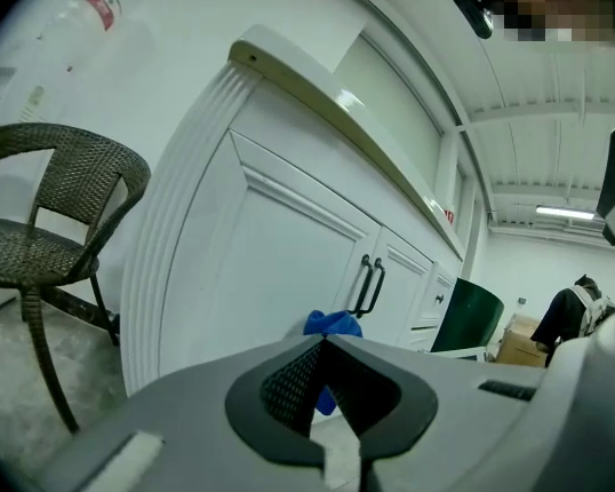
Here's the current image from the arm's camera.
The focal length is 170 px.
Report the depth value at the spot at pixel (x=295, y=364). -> roughly 7.4 centimeters
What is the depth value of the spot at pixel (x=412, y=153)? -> roughly 136.6 centimeters
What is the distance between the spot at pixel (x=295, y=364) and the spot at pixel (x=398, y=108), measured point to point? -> roughly 194.6 centimeters
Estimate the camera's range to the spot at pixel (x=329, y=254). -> roughly 27.3 centimeters
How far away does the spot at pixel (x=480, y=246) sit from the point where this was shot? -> roughly 241.7 centimeters
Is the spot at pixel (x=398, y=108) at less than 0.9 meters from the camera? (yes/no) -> no
